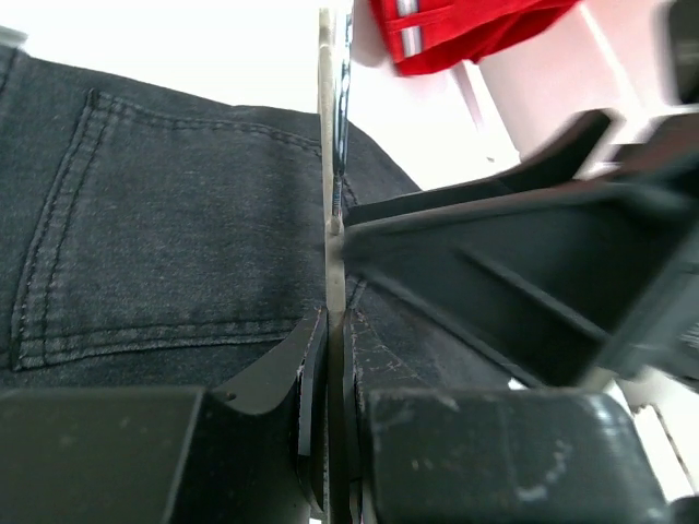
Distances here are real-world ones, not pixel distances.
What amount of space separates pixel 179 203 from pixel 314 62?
233 mm

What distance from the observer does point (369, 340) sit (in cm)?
10.9

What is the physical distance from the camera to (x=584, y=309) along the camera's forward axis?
0.403 ft

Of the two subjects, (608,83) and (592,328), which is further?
(608,83)

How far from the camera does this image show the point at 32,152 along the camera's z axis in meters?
0.20

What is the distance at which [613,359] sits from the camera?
0.12 meters

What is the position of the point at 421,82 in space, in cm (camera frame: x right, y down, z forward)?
(8.3, -22.4, 51.2)

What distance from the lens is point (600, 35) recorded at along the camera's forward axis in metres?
0.58

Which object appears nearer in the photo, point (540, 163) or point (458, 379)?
point (540, 163)

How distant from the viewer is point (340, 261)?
140mm

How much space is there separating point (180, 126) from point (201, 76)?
0.07 metres

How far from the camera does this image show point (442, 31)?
1.256 feet

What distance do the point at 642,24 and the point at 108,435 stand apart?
0.72 m

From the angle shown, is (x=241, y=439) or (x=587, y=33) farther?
(x=587, y=33)

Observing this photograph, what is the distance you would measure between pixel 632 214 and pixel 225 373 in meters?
0.17

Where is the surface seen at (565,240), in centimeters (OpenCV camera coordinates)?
(6.0, -0.8, 12.0)

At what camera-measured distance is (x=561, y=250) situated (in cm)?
12.1
